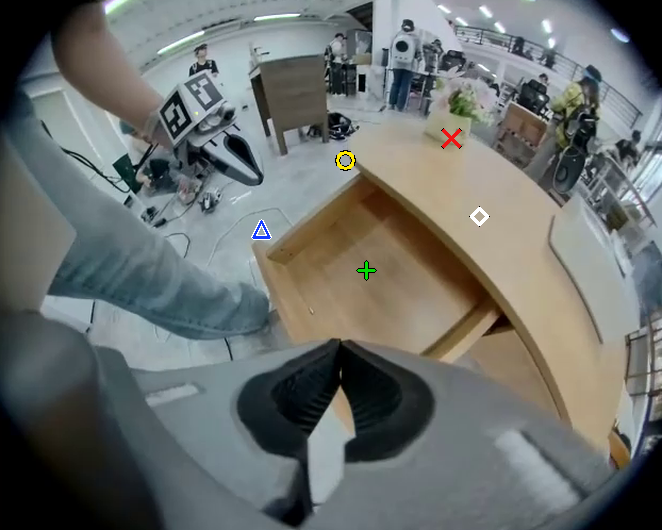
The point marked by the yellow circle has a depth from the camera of 1.137 metres.
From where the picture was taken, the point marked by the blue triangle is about 0.838 metres away.
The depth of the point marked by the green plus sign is 0.313 metres.
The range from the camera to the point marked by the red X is 0.281 metres.
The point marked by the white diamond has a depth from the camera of 0.185 metres.
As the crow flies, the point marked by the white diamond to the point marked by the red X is 0.282 metres.
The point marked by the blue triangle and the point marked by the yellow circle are 0.865 metres apart.
